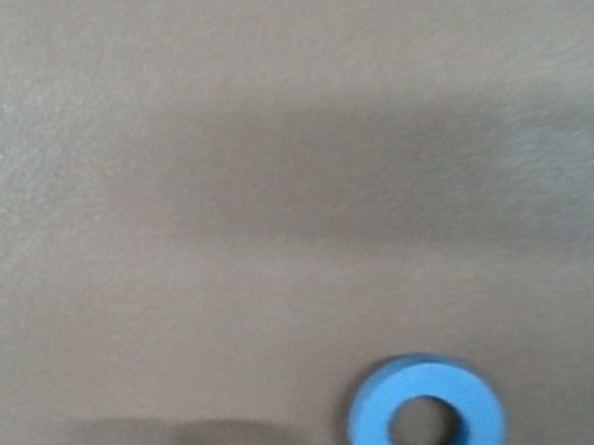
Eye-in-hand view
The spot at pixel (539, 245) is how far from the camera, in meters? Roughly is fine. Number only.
0.17
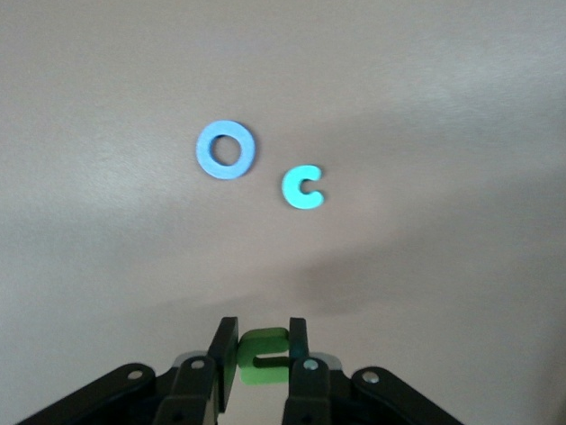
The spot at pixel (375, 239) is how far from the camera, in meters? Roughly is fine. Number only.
0.21
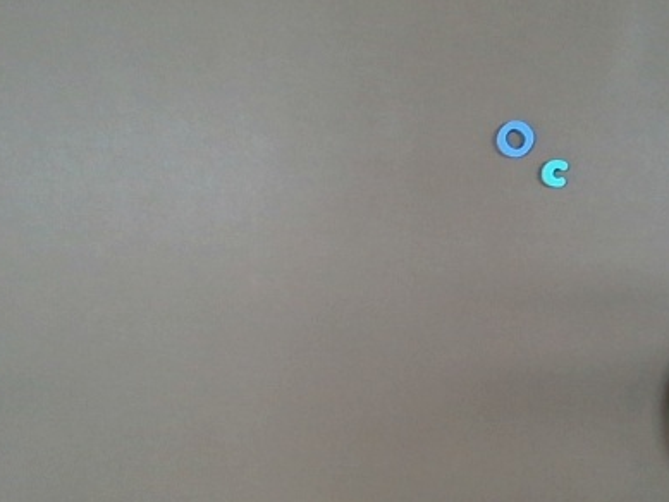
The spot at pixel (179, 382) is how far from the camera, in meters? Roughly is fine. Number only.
0.65
